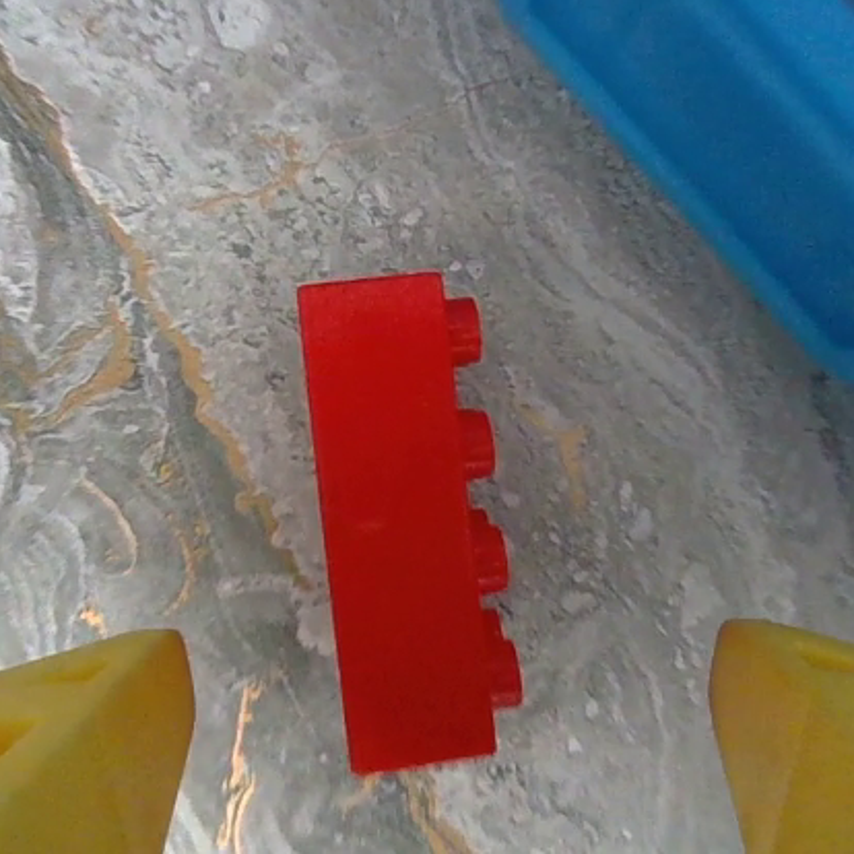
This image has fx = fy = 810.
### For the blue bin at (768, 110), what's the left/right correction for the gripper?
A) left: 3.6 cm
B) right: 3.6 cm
B) right: 3.6 cm

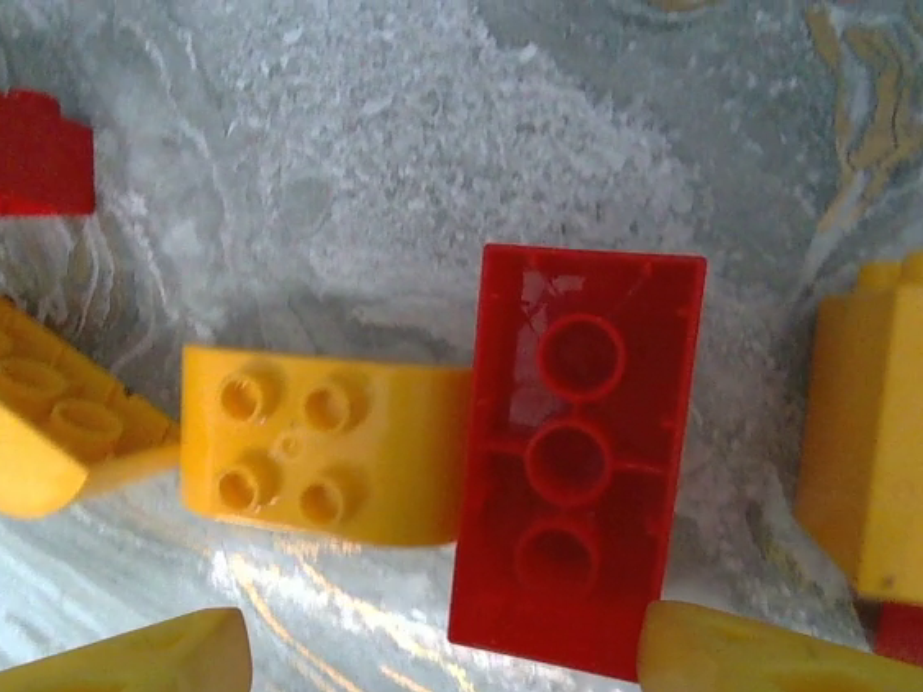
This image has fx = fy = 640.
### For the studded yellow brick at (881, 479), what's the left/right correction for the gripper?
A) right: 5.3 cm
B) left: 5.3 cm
A) right: 5.3 cm

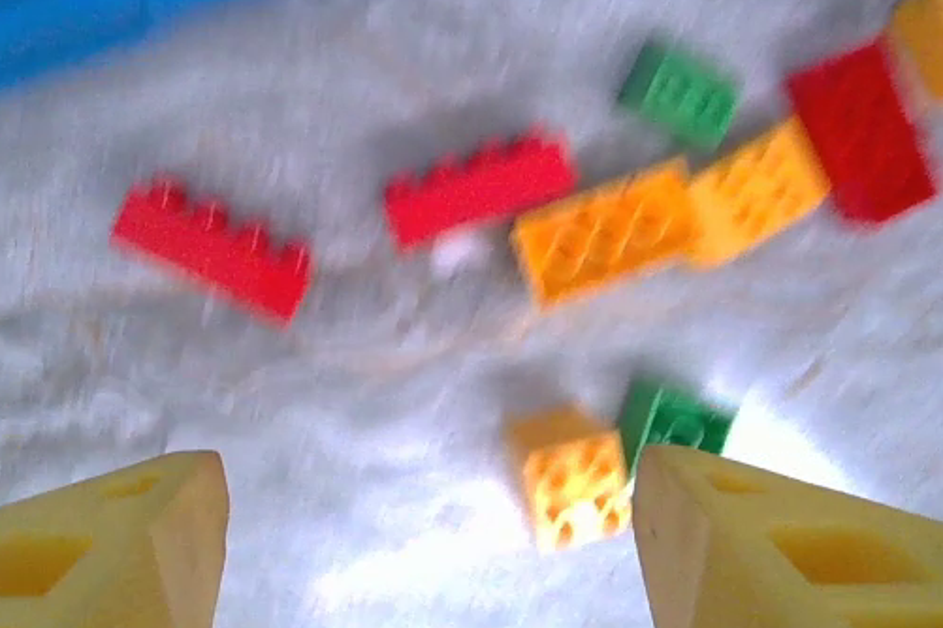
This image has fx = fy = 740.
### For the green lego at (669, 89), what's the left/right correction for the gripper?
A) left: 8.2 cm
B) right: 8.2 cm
B) right: 8.2 cm

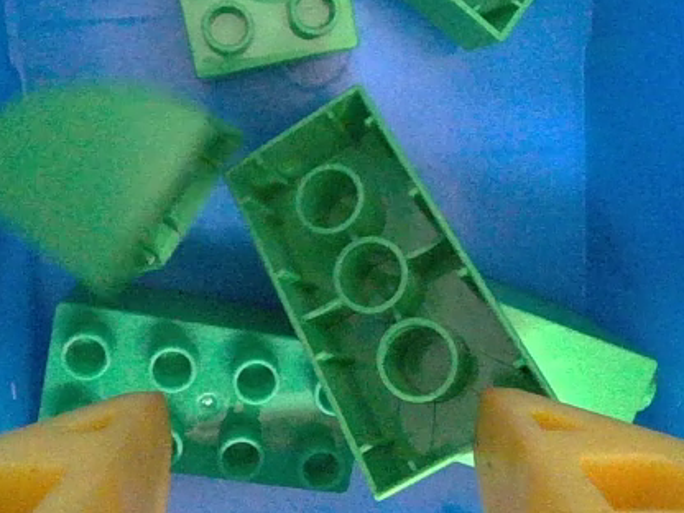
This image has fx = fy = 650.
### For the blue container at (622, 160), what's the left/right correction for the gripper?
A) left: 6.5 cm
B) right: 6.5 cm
B) right: 6.5 cm

